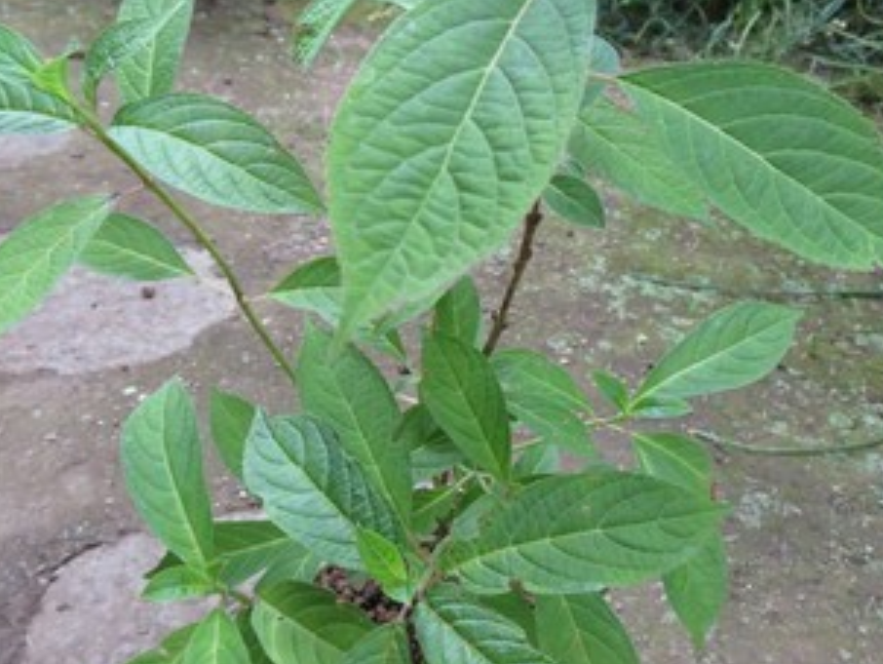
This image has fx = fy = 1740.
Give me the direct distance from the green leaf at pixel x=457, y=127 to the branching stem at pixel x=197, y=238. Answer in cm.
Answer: ~24.6 cm
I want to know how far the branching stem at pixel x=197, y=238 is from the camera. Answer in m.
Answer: ~0.741 m
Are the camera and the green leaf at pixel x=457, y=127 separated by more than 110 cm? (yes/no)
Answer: no
